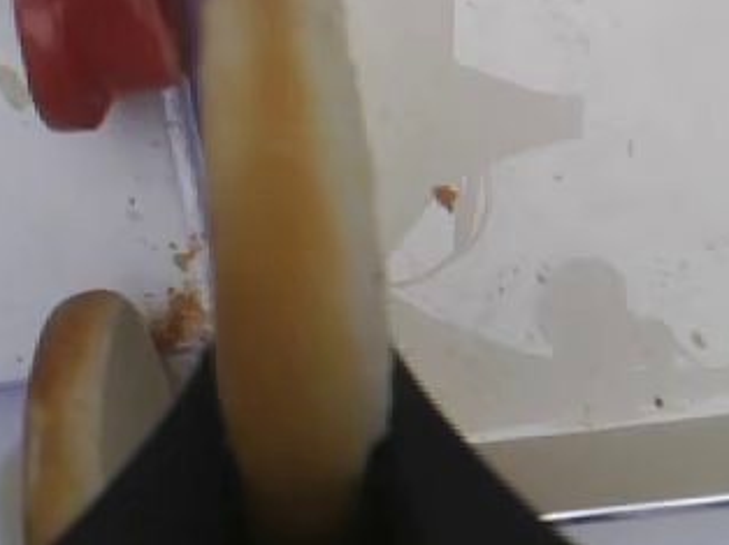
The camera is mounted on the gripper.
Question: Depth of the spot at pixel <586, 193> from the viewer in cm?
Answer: 26.9cm

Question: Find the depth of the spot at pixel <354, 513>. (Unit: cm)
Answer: 9.6cm

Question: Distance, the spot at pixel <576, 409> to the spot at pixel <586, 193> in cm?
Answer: 5.3cm

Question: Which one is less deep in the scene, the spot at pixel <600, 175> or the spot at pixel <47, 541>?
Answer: the spot at pixel <47, 541>

